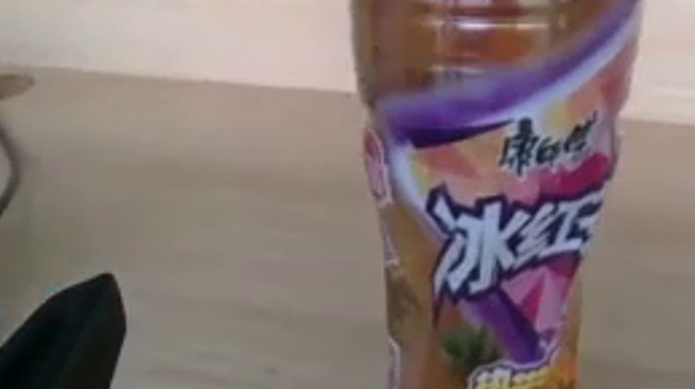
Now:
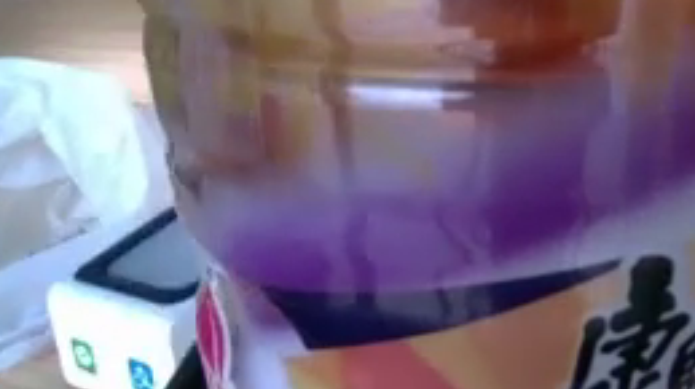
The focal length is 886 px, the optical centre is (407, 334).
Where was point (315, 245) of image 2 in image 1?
moved
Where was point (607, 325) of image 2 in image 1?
moved
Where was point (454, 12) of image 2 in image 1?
moved
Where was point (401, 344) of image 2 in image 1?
moved
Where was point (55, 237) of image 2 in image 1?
out of view
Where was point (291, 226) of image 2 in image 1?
moved
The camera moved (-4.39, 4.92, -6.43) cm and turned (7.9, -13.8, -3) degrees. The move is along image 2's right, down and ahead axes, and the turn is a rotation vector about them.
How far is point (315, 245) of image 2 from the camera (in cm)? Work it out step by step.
Same point in image 1: it moved, so can't triangulate
Estimated depth ~ 6.6 cm
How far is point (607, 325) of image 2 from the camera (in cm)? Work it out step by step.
Same point in image 1: it moved, so can't triangulate
Estimated depth ~ 6.5 cm
